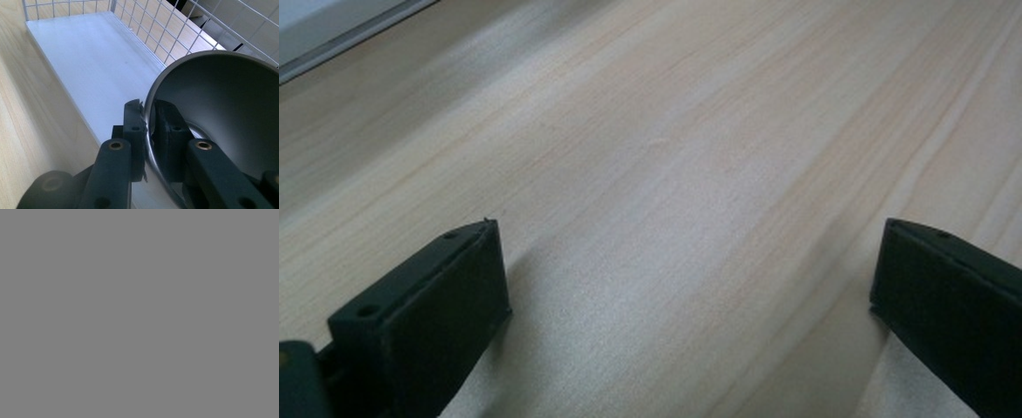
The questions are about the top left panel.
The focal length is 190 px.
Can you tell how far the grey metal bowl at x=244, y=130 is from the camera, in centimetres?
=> Roughly 16.6 cm.
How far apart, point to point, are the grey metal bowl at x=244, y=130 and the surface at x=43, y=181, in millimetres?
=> approx 163 mm
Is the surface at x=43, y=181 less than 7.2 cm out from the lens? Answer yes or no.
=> Yes
